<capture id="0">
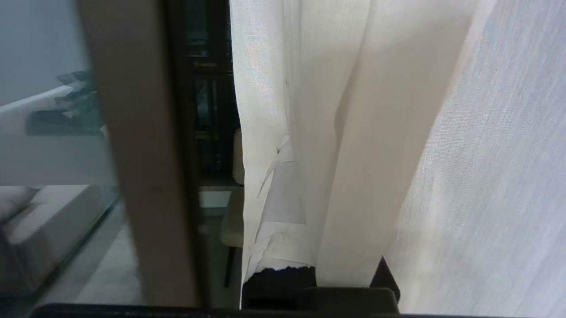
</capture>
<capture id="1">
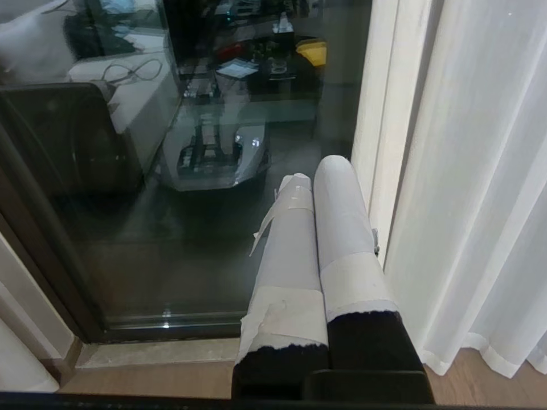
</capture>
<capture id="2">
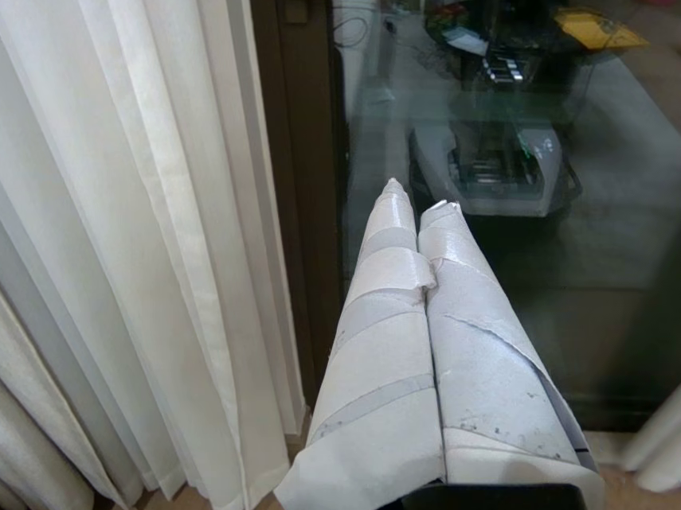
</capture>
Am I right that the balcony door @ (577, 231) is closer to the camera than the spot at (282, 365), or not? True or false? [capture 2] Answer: true
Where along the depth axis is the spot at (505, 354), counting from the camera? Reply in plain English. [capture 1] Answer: Depth: 100.4 cm.
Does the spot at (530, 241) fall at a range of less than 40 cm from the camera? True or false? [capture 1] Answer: false
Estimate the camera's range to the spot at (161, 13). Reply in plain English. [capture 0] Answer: Its depth is about 27.6 cm.
